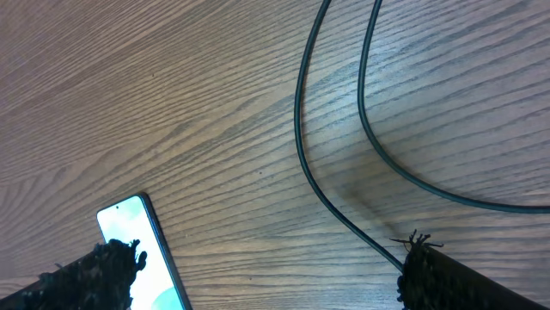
range delta the phone at column 155, row 267 minus point column 462, row 257: 3.4 inches
closest between point column 18, row 27 and the charger at column 298, row 107: the charger at column 298, row 107
point column 228, row 222 z distance from camera: 10.3 inches
depth of point column 159, row 102: 10.8 inches
depth to point column 17, row 213: 14.5 inches
point column 437, row 230 z-depth: 8.0 inches
